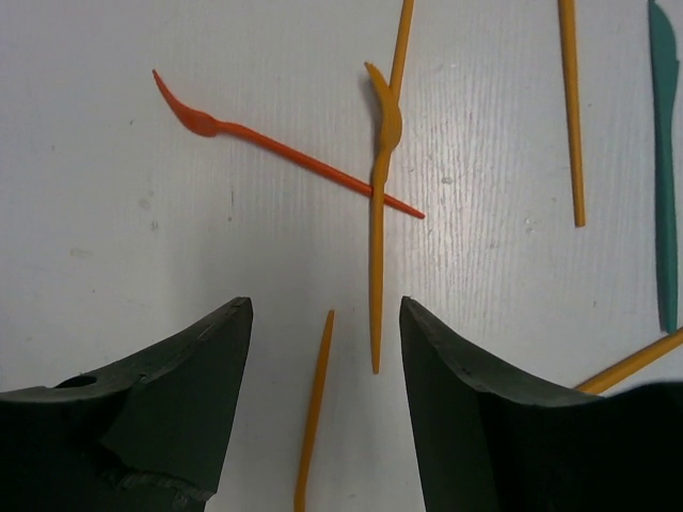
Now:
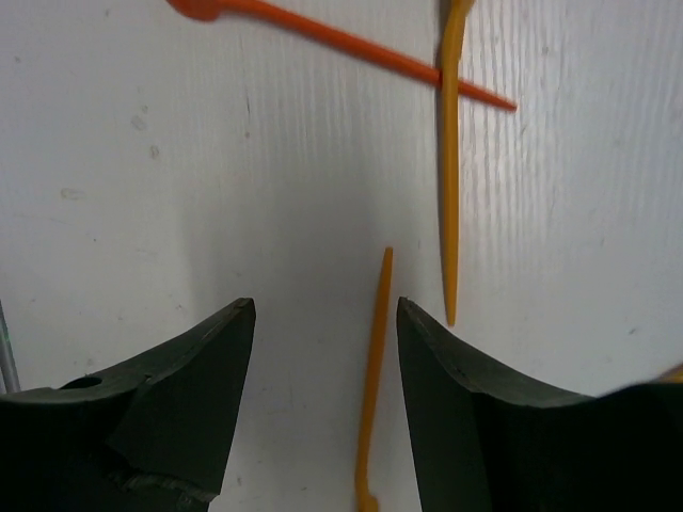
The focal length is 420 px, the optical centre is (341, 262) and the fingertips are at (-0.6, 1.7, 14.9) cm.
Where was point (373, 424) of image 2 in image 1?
[312, 453]
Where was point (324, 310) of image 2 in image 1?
[278, 358]
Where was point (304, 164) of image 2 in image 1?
[271, 243]
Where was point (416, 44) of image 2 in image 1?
[357, 168]
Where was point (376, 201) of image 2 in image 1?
[322, 274]
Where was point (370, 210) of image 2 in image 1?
[318, 281]
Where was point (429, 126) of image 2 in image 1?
[364, 224]
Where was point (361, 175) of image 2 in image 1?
[312, 255]
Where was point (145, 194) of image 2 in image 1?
[143, 258]
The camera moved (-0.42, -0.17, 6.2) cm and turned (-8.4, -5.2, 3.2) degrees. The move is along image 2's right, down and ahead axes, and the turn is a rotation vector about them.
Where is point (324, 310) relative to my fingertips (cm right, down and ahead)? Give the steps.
Match in image 1: (278, 358)
Lens distortion: small
Without the rotation = (278, 358) rotated by (8.4, 5.2, -3.2) degrees = (321, 296)
Parallax in y = 296 − 310 = -14 px
Pixels from centre = 296 − 262 = 34 px
Depth = (focal length × move down − pixels from centre × move ahead) / parallax = (420 × (-0.17) − 34 × 6.2) / (-14) = (-71.4 − 210.8) / (-14) = -282.2 / (-14) = 20.2 cm
Right of the camera = (x − centre x) × depth / focal length = (324 − 341) × 20.2 / 420 = -0.8 cm
Down from the camera = (y − centre y) × depth / focal length = (310 − 262) × 20.2 / 420 = 2.3 cm
Offset = (right, down, depth) − fingertips = (-0.8, 2.3, 20.2) − (-0.6, 1.7, 14.9) = (-0.2, 0.6, 5.3) cm
Between the fingers? no
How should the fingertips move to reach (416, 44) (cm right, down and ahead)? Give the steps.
Match in image 1: (357, 168)
Lens distortion: small
Without the rotation = (357, 168) rotated by (8.4, 5.2, -3.2) degrees = (390, 98)
Parallax in y = 98 − 44 = 54 px
Pixels from centre = 98 − 262 = -164 px
Depth = (focal length × move down − pixels from centre × move ahead) / parallax = (420 × (-0.17) − (-164) × 6.2) / 54 = (-71.4 − (-1016.8)) / 54 = 945.4 / 54 = 17.5 cm
Right of the camera ≈ 3.2 cm
Down from the camera ≈ -9.2 cm
Offset = (right, down, depth) − fingertips = (3.2, -9.2, 17.5) − (-0.6, 1.7, 14.9) = (3.8, -10.9, 2.6) cm
Between the fingers? no
